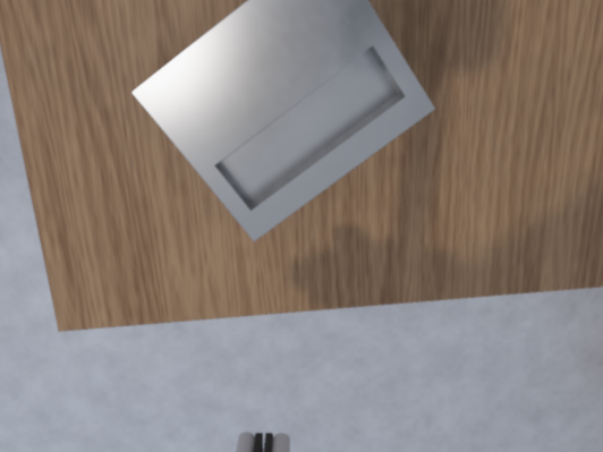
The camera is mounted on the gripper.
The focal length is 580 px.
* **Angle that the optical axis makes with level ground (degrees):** 71
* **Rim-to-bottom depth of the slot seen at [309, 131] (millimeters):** 18
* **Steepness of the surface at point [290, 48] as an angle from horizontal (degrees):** 0
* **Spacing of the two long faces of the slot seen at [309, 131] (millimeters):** 36
